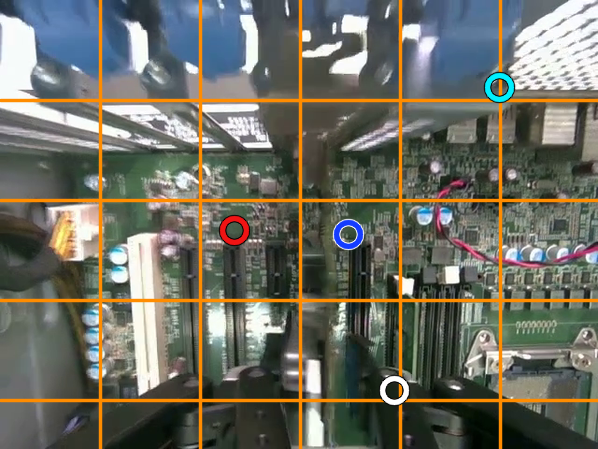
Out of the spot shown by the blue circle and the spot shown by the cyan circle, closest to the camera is the spot shown by the cyan circle.
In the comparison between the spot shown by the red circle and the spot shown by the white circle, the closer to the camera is the spot shown by the white circle.
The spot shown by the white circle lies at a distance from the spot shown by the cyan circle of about 0.07 m.
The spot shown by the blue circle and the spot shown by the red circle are 0.06 m apart.
